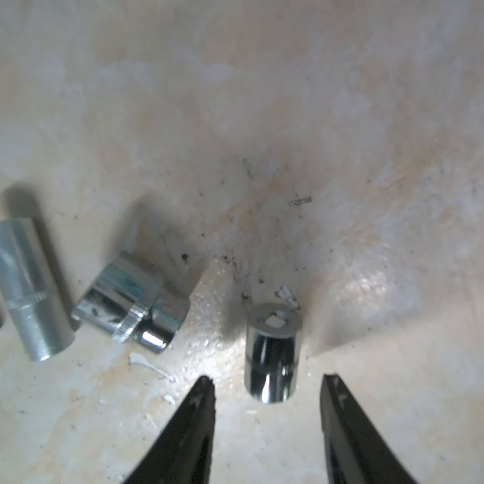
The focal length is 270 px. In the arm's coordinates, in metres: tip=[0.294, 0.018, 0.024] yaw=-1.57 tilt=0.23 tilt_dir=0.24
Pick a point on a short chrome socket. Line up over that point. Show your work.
Short chrome socket: at (273, 351)
Going straight down, the gripper lands at: (259, 391)
Offset right in the image ≈ 0.004 m
Offset up in the image ≈ 0.017 m
Image right, in the arm's axes = (cos(yaw), sin(yaw)) = (cos(-1.57), sin(-1.57)) = (0.001, -1.000)
Image up, in the arm's axes = (-sin(yaw), cos(yaw)) = (1.000, 0.001)
Move = offset right × image right + offset up × image up = 0.004 × (0.001, -1.000) + 0.017 × (1.000, 0.001) = (0.017, -0.004) m
Target = tip + move = (0.294, 0.018) + (0.017, -0.004) = (0.311, 0.014) m
Length of the move = √(0.017² + (-0.004)²) = 0.017 m
Lined up before moving (within 0.02 m)? 0.017 < 0.02, so yes
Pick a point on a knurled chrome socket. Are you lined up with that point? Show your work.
Knurled chrome socket: at (134, 306)
Going straight down, the gripper lands at: (259, 391)
Offset right in the image ≈ -0.040 m
Offset up in the image ≈ 0.031 m
Image right, in the arm's axes = (cos(yaw), sin(yaw)) = (cos(-1.57), sin(-1.57)) = (0.001, -1.000)
Image up, in the arm's axes = (-sin(yaw), cos(yaw)) = (1.000, 0.001)
Move = offset right × image right + offset up × image up = -0.040 × (0.001, -1.000) + 0.031 × (1.000, 0.001) = (0.031, 0.040) m
Target = tip + move = (0.294, 0.018) + (0.031, 0.040) = (0.325, 0.058) m
Length of the move = √(0.031² + 0.040²) = 0.051 m
Lined up (within 0.02 m)? 0.051 ≥ 0.02, so no
